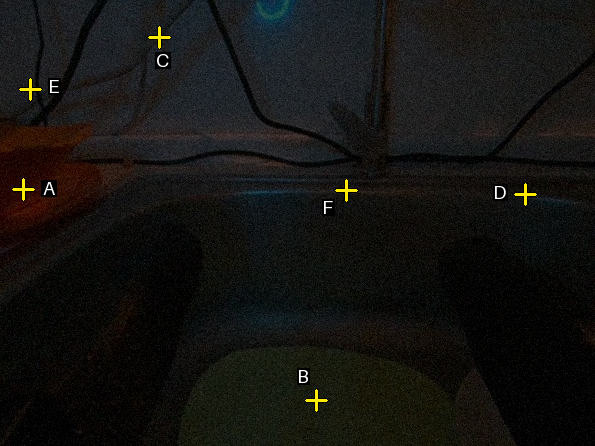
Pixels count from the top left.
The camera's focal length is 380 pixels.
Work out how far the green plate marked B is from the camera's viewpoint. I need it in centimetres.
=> 32.0
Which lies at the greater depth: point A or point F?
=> point F
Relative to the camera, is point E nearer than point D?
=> no
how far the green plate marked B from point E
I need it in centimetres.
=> 45.8
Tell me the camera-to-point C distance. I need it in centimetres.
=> 39.6
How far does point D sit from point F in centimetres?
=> 17.7
